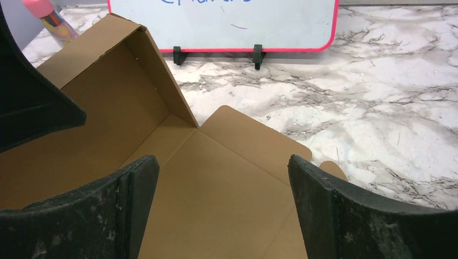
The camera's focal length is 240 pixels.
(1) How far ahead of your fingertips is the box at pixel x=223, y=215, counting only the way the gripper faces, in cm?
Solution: 2.8 centimeters
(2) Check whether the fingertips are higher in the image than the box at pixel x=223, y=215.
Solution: yes
